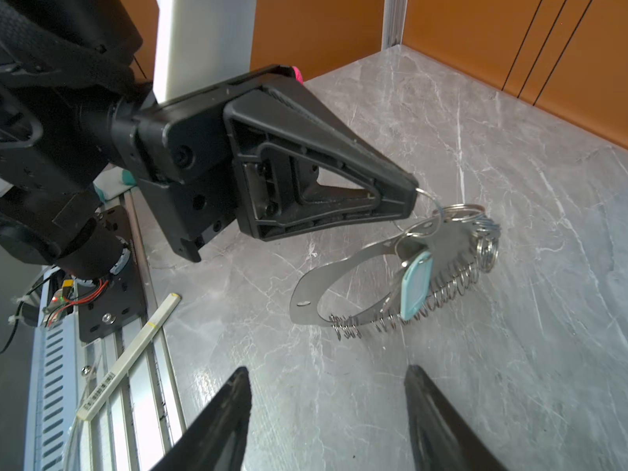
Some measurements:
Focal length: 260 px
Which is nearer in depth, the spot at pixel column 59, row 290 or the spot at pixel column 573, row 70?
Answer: The spot at pixel column 59, row 290.
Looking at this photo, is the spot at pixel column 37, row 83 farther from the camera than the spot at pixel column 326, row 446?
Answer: No.
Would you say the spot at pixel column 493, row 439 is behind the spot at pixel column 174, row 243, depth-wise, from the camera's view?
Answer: Yes.
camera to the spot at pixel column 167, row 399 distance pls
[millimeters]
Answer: Roughly 281 mm.
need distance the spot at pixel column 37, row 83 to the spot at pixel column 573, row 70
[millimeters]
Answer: Roughly 699 mm.
